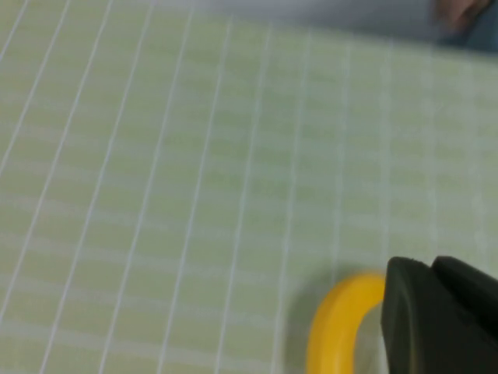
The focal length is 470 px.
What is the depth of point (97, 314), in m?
0.426
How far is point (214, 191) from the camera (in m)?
0.482
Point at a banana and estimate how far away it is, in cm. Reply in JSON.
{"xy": [334, 328], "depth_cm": 38.8}
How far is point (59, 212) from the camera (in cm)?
46.3
